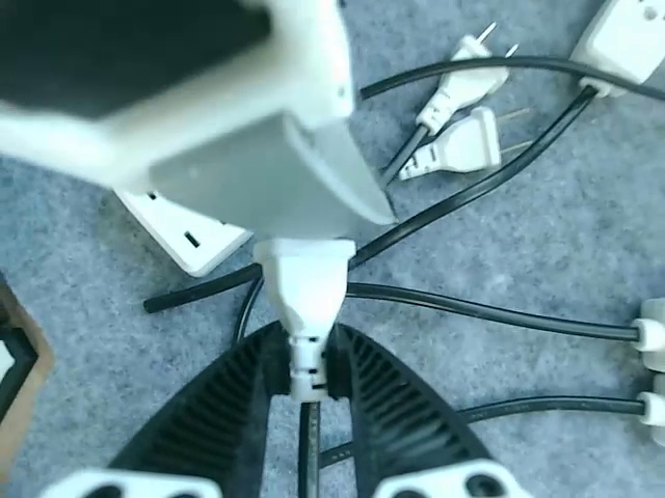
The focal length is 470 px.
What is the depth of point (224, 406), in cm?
9.3
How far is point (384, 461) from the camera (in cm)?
8.3
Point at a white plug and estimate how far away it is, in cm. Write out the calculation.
Position in the image: (303, 296)
Opposite edges: (301, 402), (304, 241)
Apparent span = √((304 - 301)² + (402 - 241)²) = 161 px
True span ≈ 4.0 cm
Depth = focal length × true span / apparent span = 470 × 4.0 / 161 = 11.7 cm
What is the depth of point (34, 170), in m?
0.17
